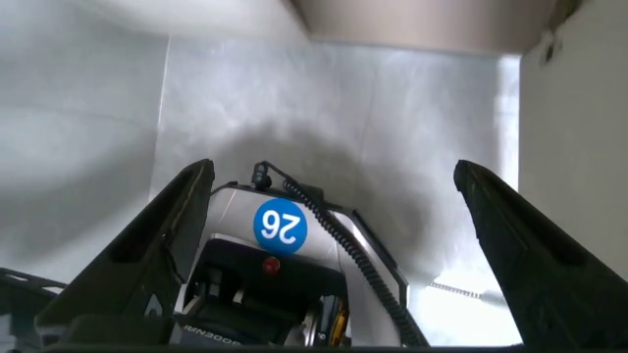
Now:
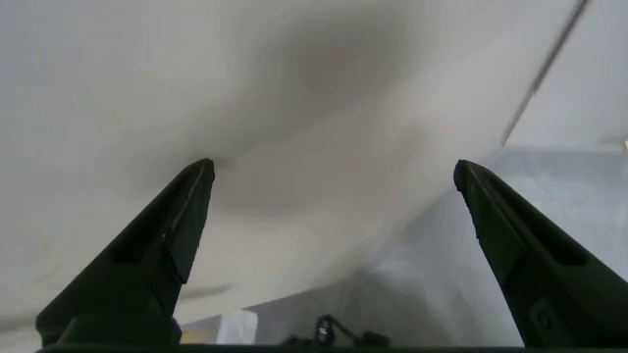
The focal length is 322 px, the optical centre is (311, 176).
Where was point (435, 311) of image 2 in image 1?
[431, 216]
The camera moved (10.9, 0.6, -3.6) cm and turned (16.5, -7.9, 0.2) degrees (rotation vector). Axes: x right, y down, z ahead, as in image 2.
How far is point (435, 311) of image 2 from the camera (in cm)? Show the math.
Match in image 1: (431, 216)
Lens distortion: small
Corrected for the turn = (431, 216) rotated by (-16.5, 7.9, -0.2) degrees = (499, 323)
Shift in x = 499 - 435 = 64 px
Pixels from centre = 499 - 311 = 188 px
Depth = (focal length * move right - pixels from centre * move ahead) / shift = (322 * 10.9 - 188 * (-3.6)) / 64 = (3509.8 - (-676.8)) / 64 = 4186.6 / 64 = 65.4 cm
